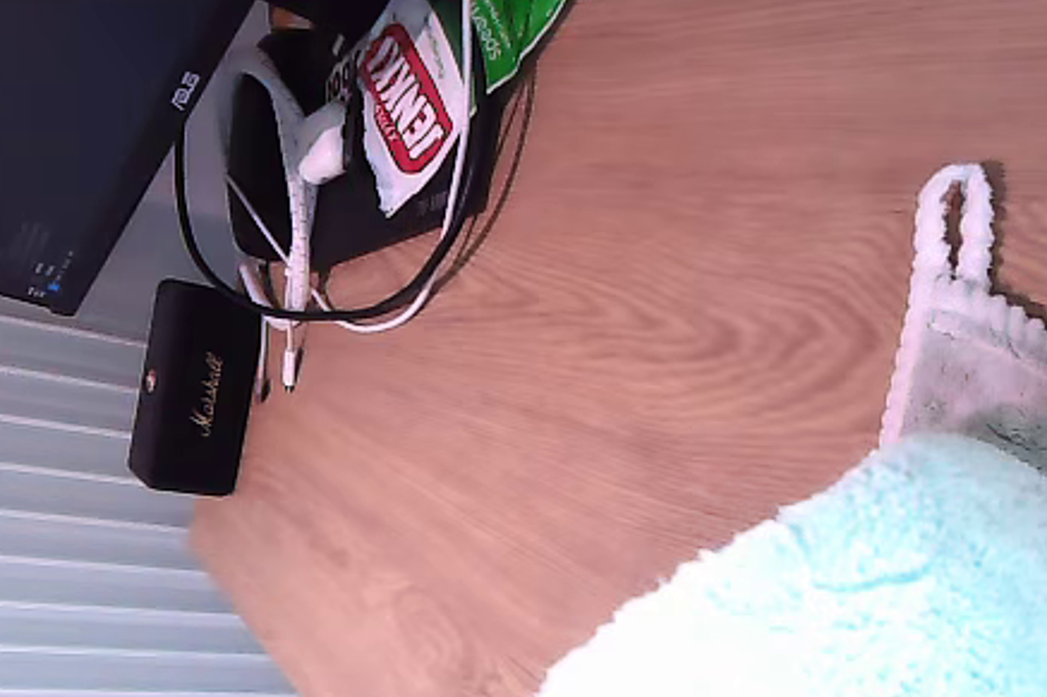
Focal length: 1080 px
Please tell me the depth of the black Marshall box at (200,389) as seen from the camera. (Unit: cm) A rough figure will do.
Somewhere near 82 cm.

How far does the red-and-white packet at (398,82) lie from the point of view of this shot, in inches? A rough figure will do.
The depth is 24 in.

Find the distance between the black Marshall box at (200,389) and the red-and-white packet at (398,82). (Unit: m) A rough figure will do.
~0.32 m

